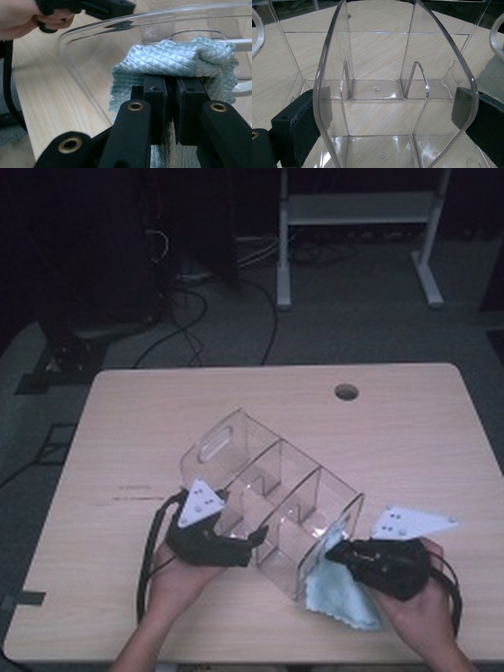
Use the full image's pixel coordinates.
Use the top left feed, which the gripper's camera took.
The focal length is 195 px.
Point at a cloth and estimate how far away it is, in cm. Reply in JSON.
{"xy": [180, 58], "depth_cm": 8.6}
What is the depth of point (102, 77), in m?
0.264
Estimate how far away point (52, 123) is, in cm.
22.7
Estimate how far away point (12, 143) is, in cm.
33.5
